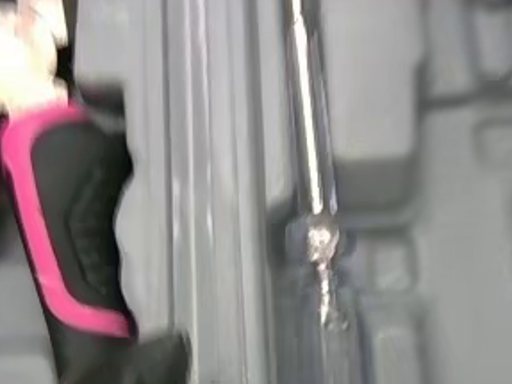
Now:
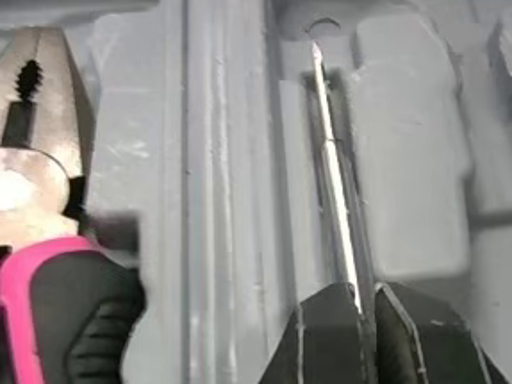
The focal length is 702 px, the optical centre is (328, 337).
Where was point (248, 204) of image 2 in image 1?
[223, 81]
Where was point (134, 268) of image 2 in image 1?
[121, 133]
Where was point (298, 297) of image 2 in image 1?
[266, 170]
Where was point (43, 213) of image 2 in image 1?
[35, 77]
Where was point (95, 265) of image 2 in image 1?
[87, 134]
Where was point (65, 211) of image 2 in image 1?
[54, 76]
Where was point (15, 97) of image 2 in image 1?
out of view
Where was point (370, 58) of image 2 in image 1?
out of view
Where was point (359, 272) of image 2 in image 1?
[319, 149]
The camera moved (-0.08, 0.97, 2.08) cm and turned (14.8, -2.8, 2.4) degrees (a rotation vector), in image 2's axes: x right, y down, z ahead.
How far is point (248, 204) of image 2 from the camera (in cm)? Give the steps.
Match in image 1: (223, 81)
Lens distortion: small
With the camera's turn undone = (223, 81) rotated by (-14.8, 2.8, -2.4) degrees = (257, 277)
Shift in y = 277 − 204 = 73 px
Pixels from centre = 277 − 337 = -60 px
Depth = (focal length × move down − pixels from centre × move ahead) ÷ shift = (702 × 0.97 − (-60) × 2.08) ÷ 73 = (680.94 − (-124.8)) ÷ 73 = 805.74 ÷ 73 = 11.0 cm
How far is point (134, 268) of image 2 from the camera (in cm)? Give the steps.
Match in image 1: (121, 133)
Lens distortion: small
With the camera's turn undone = (121, 133) rotated by (-14.8, 2.8, -2.4) degrees = (161, 329)
Shift in y = 329 − 268 = 61 px
Pixels from centre = 329 − 337 = -8 px
Depth = (focal length × move down − pixels from centre × move ahead) ÷ shift = (702 × 0.97 − (-8) × 2.08) ÷ 61 = (680.94 − (-16.64)) ÷ 61 = 697.58 ÷ 61 = 11.4 cm
